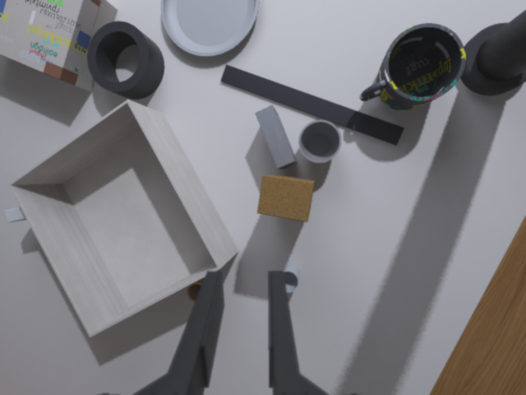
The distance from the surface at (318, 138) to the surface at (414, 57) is 173 mm.
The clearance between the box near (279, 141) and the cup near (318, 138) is 11 mm.
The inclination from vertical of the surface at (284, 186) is 90 degrees.
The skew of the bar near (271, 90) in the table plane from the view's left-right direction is 22 degrees.
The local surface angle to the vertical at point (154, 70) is 0 degrees.
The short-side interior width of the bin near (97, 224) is 232 mm.
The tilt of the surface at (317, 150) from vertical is 89 degrees.
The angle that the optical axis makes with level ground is 79 degrees.
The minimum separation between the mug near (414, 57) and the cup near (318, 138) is 49 mm.
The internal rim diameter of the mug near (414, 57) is 82 mm.
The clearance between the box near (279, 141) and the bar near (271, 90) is 16 mm.
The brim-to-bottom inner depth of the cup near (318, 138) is 47 mm.
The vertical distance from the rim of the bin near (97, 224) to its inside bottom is 94 mm.
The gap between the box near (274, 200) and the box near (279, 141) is 9 mm.
